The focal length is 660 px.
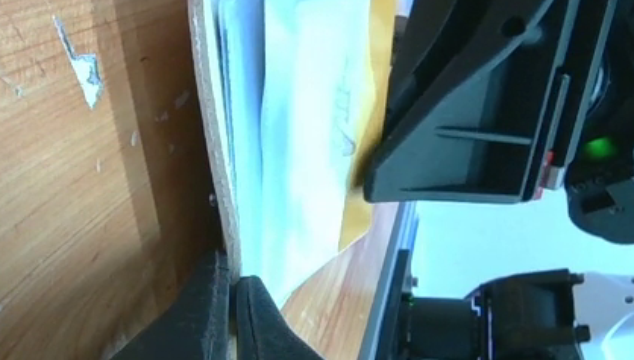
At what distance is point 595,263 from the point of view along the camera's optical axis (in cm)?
84.4

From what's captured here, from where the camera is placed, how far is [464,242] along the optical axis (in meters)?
0.876

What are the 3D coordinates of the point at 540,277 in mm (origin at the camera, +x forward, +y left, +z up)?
(541, -176, -78)

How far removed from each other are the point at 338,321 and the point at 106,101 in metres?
0.256

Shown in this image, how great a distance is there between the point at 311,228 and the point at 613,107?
198mm

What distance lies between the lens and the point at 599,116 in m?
0.318

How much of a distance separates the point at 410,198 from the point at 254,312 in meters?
0.121

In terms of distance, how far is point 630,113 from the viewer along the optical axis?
316 mm

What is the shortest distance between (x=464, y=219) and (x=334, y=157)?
712 mm

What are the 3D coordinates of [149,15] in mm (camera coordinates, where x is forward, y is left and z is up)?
(126, 33, 32)

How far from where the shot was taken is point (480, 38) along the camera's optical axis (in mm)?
234

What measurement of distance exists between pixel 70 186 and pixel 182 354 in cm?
3.3

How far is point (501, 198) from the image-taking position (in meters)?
0.243

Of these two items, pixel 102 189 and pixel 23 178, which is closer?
pixel 23 178

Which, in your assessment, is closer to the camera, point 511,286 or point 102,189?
point 102,189

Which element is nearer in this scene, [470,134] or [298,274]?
[298,274]

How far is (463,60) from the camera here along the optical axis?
230mm

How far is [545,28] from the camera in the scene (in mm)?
239

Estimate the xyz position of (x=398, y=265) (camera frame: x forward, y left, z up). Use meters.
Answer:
(0.606, -0.071, -0.078)

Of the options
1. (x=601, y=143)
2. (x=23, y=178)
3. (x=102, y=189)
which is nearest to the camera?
(x=23, y=178)

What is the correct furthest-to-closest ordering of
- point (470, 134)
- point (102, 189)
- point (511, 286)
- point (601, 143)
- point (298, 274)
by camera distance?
point (511, 286) > point (601, 143) > point (470, 134) > point (298, 274) > point (102, 189)

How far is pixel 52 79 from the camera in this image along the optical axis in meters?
0.096

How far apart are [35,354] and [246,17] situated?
7.6 centimetres
